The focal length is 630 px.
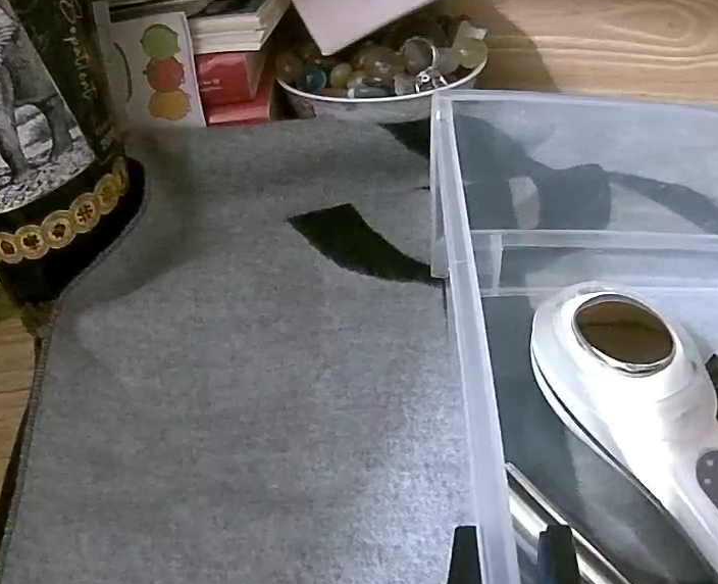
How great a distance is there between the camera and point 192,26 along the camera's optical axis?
0.246 m

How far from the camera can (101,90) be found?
0.209 metres

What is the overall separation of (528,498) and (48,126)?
19.2cm

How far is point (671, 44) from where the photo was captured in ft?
1.148

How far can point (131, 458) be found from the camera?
0.633 ft

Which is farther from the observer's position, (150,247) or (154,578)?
(150,247)

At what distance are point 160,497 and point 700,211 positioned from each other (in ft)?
0.702

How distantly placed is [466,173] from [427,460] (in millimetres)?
96

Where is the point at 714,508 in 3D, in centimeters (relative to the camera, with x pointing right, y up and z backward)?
(9.0, -5.5, -13.4)

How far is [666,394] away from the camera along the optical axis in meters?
0.148

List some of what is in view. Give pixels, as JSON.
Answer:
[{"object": "clear bin", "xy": [494, 443]}, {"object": "bottle", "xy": [8, 36]}]

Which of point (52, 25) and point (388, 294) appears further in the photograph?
point (388, 294)

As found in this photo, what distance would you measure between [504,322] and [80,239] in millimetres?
160

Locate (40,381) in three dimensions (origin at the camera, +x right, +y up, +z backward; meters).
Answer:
(-0.118, -0.027, -0.206)

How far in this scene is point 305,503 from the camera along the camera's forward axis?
17.6cm

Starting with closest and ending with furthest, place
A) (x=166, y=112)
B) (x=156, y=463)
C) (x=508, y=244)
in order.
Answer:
(x=156, y=463), (x=508, y=244), (x=166, y=112)

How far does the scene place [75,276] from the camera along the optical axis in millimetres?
223

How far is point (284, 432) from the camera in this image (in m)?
0.194
